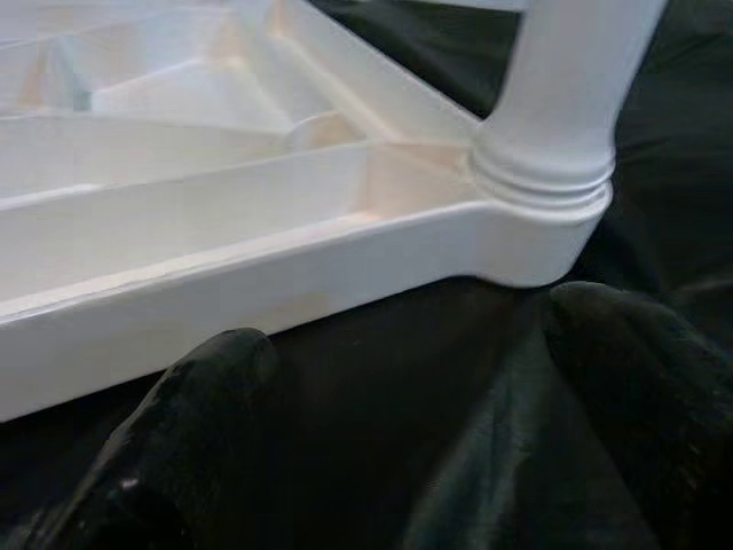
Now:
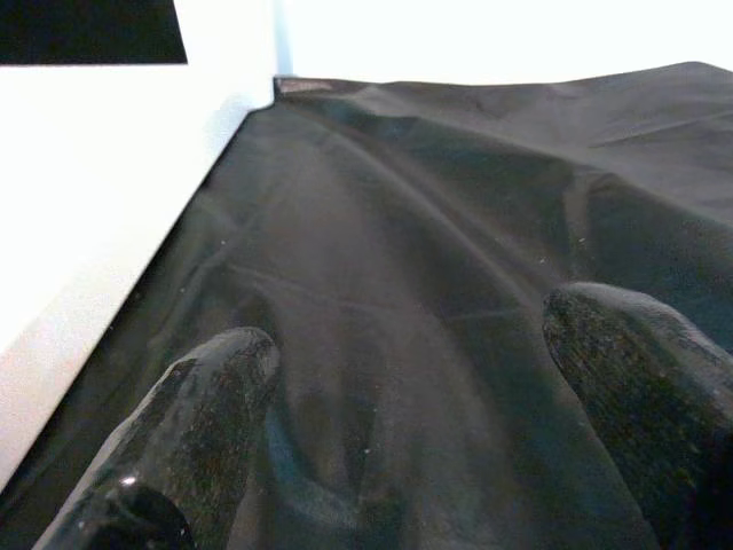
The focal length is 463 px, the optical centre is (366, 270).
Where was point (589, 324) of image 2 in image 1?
on the gripper
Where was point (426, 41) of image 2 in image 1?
out of view
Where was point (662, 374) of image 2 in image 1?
on the gripper
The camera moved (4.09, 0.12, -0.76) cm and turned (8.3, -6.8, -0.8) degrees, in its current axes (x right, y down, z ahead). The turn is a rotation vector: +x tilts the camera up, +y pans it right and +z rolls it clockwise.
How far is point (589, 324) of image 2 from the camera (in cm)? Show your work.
Same point in image 1: it moves with the camera, so can't triangulate
Depth ~ 8.5 cm
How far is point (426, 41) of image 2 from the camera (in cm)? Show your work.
Same point in image 1: out of view, so can't triangulate
Depth ~ 50.5 cm
